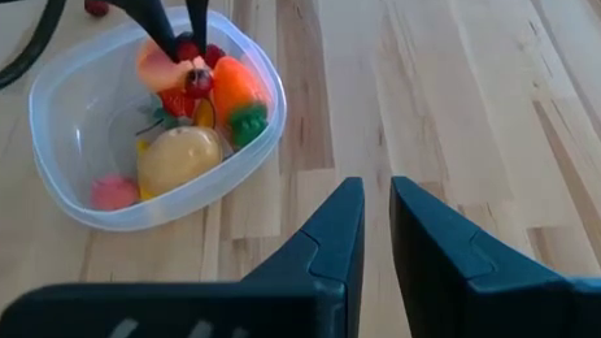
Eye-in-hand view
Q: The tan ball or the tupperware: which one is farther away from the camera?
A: tupperware
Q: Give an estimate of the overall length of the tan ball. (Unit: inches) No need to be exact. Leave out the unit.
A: 2
